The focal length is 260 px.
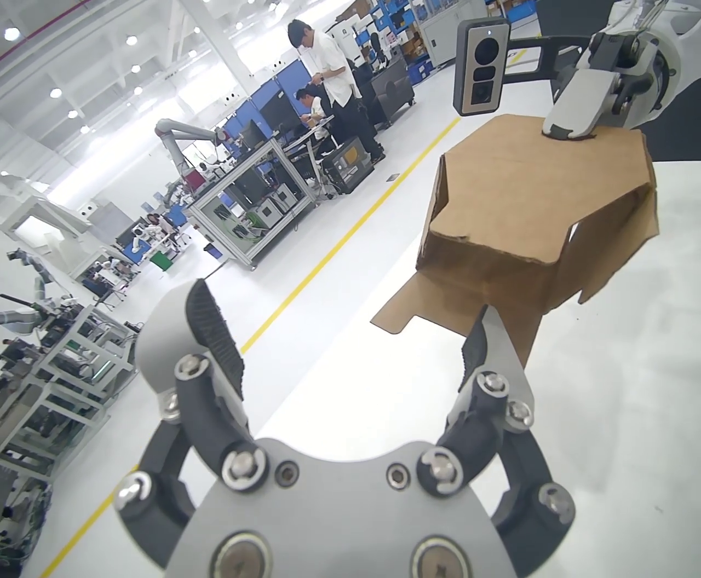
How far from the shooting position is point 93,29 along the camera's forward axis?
4.215m

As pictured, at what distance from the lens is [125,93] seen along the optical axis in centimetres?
562.0

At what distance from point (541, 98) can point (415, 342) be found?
2.851 meters

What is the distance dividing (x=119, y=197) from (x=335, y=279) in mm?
6869

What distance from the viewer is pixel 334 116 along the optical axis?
9.738 feet

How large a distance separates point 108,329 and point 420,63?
23.877 ft

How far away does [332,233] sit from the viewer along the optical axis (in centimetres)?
247.9

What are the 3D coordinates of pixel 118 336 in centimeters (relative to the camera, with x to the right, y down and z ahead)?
(-299.9, 60.3, 336.6)

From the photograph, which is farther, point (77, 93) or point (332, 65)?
point (77, 93)

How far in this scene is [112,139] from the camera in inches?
223.96

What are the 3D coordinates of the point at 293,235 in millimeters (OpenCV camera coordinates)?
(-560, -664, 3057)

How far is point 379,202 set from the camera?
2383 millimetres

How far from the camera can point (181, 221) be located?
644.4cm

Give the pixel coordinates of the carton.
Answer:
(521,191)

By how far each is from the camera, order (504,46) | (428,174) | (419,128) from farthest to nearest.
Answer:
(419,128), (428,174), (504,46)

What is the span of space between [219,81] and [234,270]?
226.75 inches

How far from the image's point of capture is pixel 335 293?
1.828 meters

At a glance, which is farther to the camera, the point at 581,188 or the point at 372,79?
the point at 372,79
